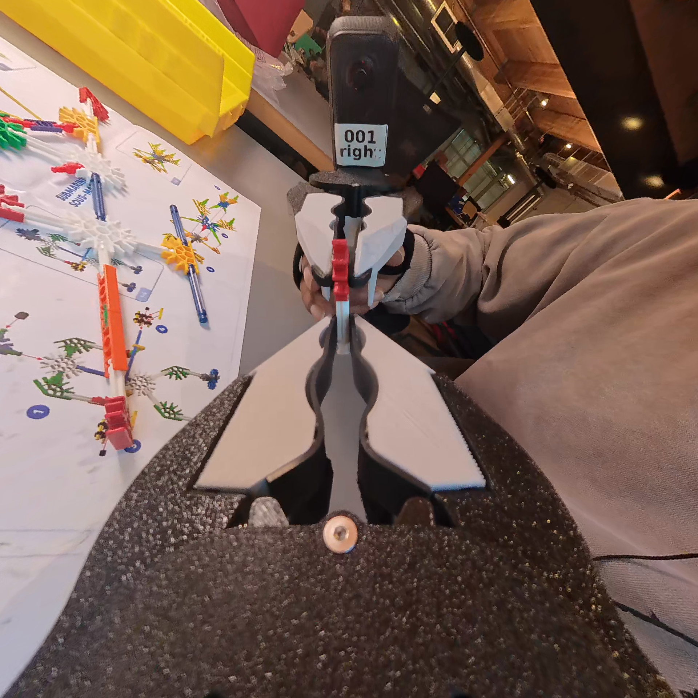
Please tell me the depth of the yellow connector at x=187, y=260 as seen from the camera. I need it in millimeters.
It's roughly 234 mm from the lens.
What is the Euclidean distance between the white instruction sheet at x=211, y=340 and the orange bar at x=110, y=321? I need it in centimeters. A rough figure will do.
Best guess: 6 cm.
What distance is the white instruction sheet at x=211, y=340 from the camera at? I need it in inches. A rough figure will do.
Somewhere near 8 in.
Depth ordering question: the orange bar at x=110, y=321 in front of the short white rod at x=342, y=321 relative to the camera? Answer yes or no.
no
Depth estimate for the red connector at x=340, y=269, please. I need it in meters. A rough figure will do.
Its depth is about 0.12 m.
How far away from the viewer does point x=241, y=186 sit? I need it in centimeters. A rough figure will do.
It's roughly 38 cm from the lens.
